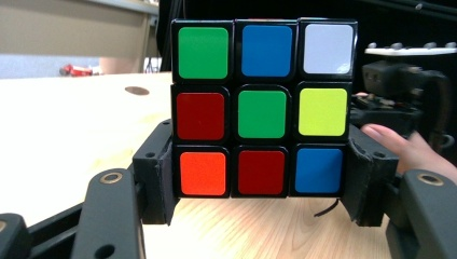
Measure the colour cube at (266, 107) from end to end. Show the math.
Actual size ≈ 5.9 cm
Endpoints: (171, 107), (348, 107)
Size in the image = 348 − 171 = 177 px
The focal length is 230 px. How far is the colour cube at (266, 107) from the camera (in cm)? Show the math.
Depth = focal length × actual size / size in the image = 230 × 5.9 / 177 = 7.7 cm
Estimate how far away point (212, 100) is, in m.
0.078
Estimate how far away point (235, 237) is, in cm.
23.0
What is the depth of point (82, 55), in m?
1.508
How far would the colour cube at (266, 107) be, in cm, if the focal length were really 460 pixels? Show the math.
Depth = focal length × actual size / size in the image = 460 × 5.9 / 177 = 15.3 cm
